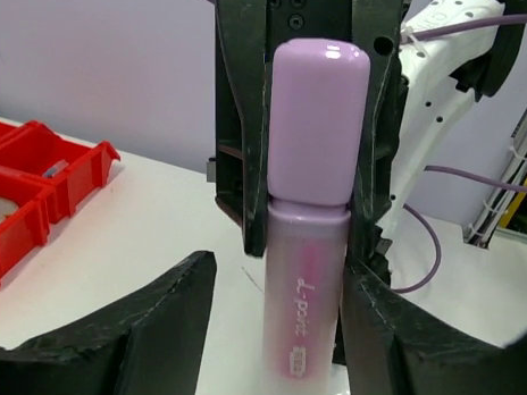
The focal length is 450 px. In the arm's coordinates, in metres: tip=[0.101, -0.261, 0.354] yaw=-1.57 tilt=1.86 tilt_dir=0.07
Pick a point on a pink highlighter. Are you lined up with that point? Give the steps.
Pink highlighter: pixel (320, 75)
Going straight down, the gripper lands at: (273, 265)
Error right in the image ≈ -0.001 m
Error up in the image ≈ -0.008 m (measured parallel to the ground, though from here the point appears above the landing spot)
Image right, in the arm's axes = (cos(yaw), sin(yaw)) = (cos(-1.57), sin(-1.57)) = (0.001, -1.000)
Image up, in the arm's axes = (-sin(yaw), cos(yaw)) = (1.000, 0.001)
Move = error right * image right + error up * image up = -0.001 * (0.001, -1.000) + (-0.008) * (1.000, 0.001) = (-0.008, 0.001) m
Target = tip + move = (0.101, -0.261) + (-0.008, 0.001) = (0.093, -0.260) m
Length of the move = sqrt((-0.008)^2 + 0.001^2) = 0.008 m
Lined up (within 0.02 m)? 0.008 < 0.02, so yes
